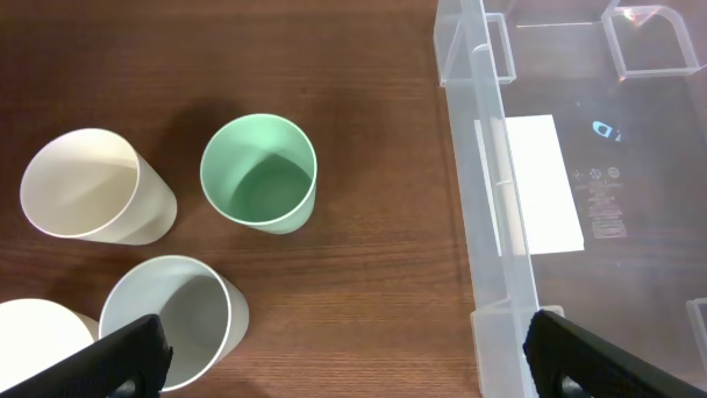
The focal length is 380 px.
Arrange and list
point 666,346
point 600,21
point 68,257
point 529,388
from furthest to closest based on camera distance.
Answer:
point 600,21 > point 68,257 > point 666,346 > point 529,388

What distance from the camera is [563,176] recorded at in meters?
0.332

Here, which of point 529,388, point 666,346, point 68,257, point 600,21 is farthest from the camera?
point 600,21

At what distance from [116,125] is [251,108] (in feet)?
0.426

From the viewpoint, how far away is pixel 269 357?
29.4 centimetres

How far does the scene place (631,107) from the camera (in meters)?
0.352

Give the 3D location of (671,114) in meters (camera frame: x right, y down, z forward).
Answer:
(0.296, -0.079, 0.350)

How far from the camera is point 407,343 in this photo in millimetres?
296

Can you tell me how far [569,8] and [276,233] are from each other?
1.156 feet

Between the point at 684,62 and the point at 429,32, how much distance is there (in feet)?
0.811

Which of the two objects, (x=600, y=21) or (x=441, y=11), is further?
(x=600, y=21)

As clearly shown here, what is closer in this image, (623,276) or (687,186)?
(623,276)

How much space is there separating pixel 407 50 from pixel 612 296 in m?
0.285

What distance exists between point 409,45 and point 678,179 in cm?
27.2

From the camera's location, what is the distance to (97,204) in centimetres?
29.8

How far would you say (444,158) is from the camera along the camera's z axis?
342 millimetres

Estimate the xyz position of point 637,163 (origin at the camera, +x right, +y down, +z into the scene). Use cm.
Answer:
(25.4, -3.2, 33.5)

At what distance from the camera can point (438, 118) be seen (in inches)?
13.97

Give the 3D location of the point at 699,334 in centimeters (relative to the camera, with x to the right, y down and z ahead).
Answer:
(27.1, 10.6, 29.4)

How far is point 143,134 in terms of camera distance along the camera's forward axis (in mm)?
354

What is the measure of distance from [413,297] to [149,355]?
24.4cm

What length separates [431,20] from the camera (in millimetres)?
388

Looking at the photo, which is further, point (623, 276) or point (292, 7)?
point (292, 7)
